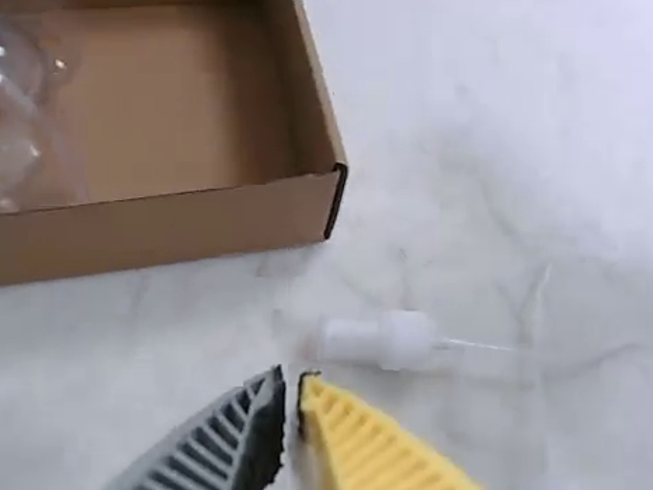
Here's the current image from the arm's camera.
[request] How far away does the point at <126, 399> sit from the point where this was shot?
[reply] 229 mm or so.
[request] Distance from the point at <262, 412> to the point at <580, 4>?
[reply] Estimated: 342 mm.
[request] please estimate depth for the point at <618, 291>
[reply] The camera is 272 mm from the point at <618, 291>.
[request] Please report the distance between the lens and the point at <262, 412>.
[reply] The camera is 115 mm from the point at <262, 412>.
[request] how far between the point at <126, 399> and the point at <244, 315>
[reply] roughly 53 mm
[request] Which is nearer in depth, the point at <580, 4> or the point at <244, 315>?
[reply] I'd say the point at <244, 315>.
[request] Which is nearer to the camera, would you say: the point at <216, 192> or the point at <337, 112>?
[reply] The point at <216, 192> is the nearer one.
